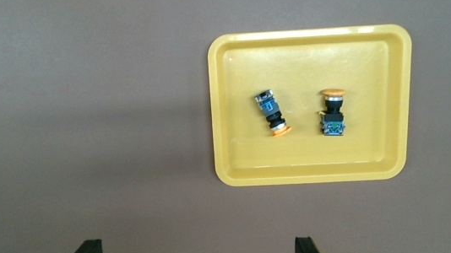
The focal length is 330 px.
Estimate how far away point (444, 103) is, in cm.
56.8
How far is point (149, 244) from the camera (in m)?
0.642
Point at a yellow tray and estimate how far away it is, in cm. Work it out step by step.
Location: (364, 61)
Endpoints: (211, 110), (408, 100)
Apparent size = √((408 - 211)² + (110 - 100)²) = 197 px
Real size ≈ 33.4 cm
Distance = focal length · real size / apparent size = 330 · 33.4 / 197 = 55.9 cm
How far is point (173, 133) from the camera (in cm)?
59.7
